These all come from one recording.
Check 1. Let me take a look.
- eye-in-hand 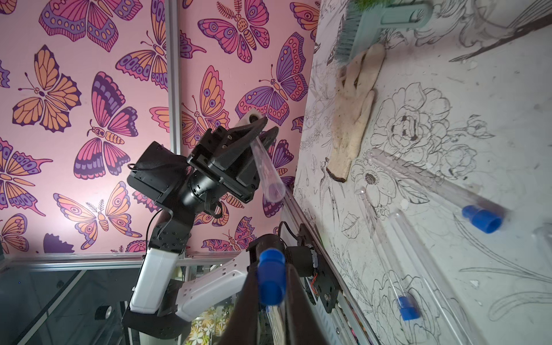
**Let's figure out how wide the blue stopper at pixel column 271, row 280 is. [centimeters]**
1.2 centimeters.

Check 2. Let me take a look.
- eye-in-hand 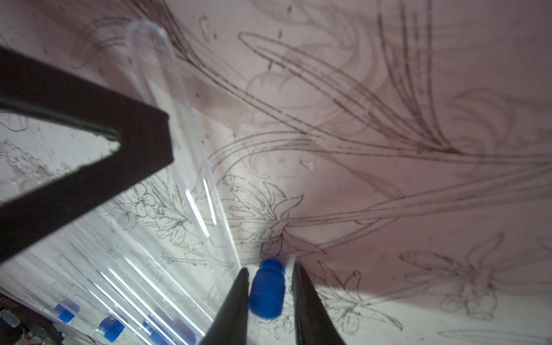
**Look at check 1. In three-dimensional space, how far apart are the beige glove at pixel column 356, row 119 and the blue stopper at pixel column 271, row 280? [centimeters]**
29.7 centimeters.

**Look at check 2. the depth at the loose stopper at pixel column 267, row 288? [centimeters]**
8.0 centimeters.

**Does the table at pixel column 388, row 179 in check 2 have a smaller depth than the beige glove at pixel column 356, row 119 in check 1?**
Yes.

